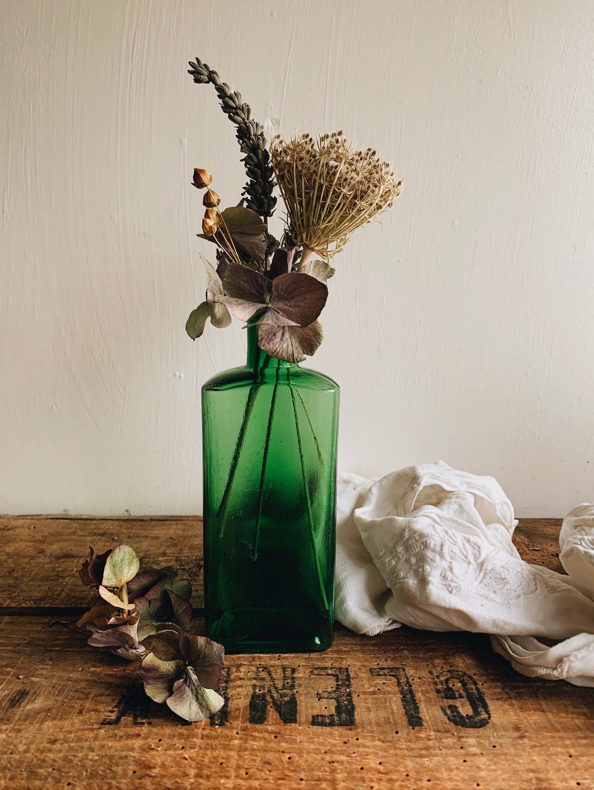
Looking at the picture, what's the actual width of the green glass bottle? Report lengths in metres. It measures about 0.067 meters.
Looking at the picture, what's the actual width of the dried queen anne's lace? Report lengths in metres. It measures about 0.060 meters.
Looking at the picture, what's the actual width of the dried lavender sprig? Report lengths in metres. It measures about 0.012 meters.
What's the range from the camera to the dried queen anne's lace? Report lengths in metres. It's roughly 0.429 meters from the lens.
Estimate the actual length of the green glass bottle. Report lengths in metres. Looks like 0.168 meters.
